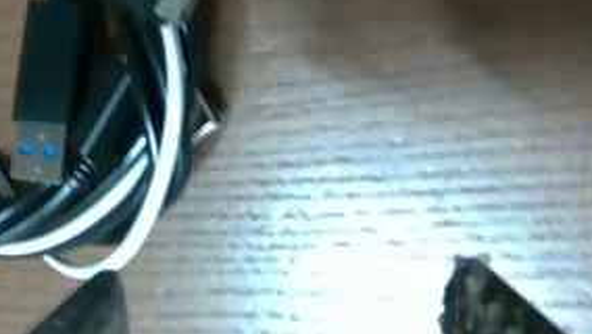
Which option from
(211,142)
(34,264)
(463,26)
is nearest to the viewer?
(463,26)

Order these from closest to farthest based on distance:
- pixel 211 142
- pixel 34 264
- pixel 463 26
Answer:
1. pixel 463 26
2. pixel 211 142
3. pixel 34 264

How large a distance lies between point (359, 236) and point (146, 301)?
5.8 centimetres

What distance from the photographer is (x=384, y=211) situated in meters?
0.15

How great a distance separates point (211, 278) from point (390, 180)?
0.167ft

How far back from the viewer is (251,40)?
0.14 meters

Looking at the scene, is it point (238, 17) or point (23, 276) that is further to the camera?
point (23, 276)

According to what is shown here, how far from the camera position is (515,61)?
0.13 meters

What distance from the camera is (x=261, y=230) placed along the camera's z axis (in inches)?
6.17

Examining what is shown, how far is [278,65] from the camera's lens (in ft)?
0.47

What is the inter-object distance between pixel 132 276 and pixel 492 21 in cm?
10.5

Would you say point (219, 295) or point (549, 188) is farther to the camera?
point (219, 295)

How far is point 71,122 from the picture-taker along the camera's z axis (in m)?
0.14

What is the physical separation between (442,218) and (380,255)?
0.054 ft

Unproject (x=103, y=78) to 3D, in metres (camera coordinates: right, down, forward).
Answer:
(-0.042, -0.019, 0.144)

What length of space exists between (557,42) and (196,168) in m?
0.08

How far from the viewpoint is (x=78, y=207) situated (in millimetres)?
153

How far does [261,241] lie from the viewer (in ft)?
0.52

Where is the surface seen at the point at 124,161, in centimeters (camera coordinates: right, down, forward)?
(-3.7, -0.1, 14.6)

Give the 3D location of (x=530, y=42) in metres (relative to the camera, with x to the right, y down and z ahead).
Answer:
(0.044, -0.024, 0.128)

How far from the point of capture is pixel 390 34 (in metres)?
0.13

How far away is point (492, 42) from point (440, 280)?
5.2 centimetres

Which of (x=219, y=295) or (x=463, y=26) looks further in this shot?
(x=219, y=295)
